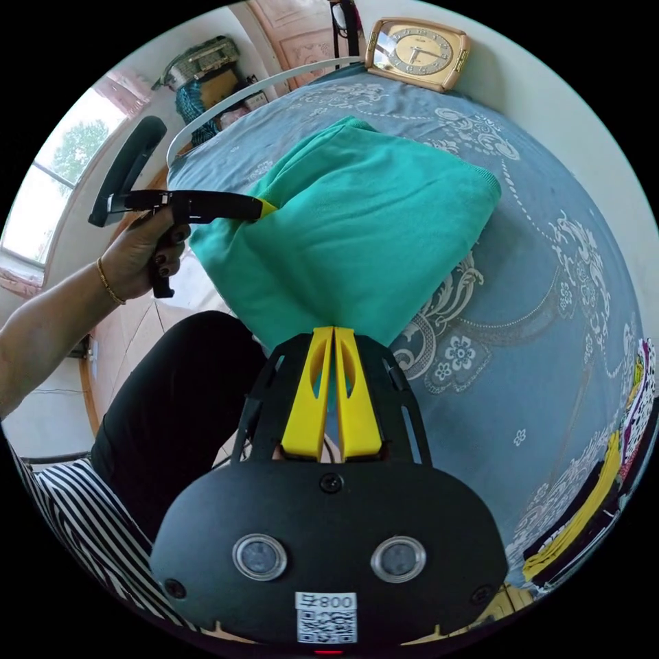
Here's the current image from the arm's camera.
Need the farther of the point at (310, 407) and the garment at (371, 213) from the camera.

garment at (371, 213)

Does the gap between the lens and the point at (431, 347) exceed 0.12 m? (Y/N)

Y

